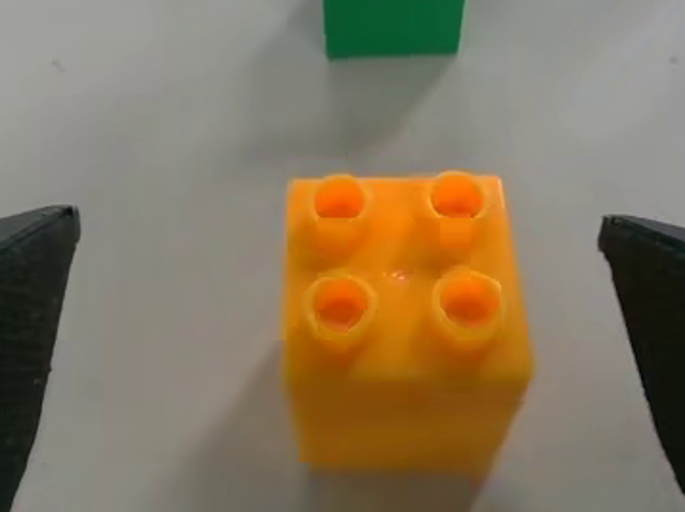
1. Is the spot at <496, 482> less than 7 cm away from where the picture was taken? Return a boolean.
false
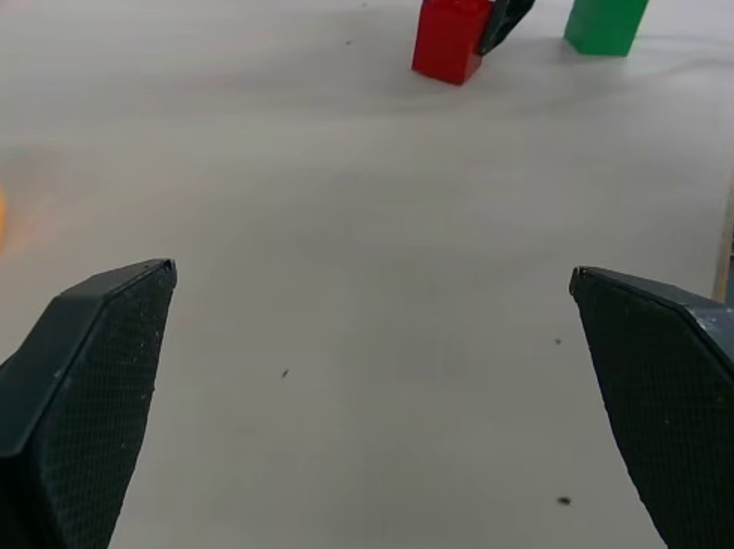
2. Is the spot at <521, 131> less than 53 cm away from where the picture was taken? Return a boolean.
true
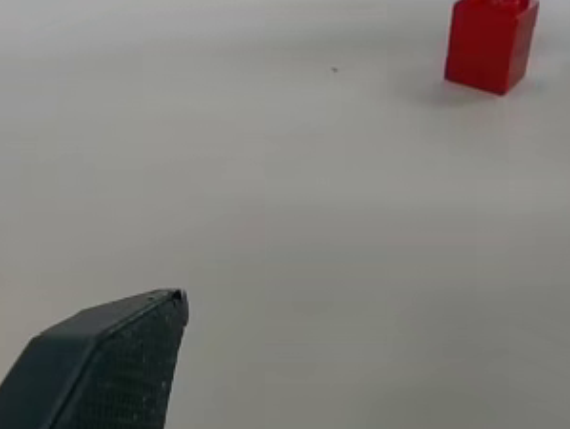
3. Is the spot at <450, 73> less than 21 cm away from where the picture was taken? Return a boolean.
false
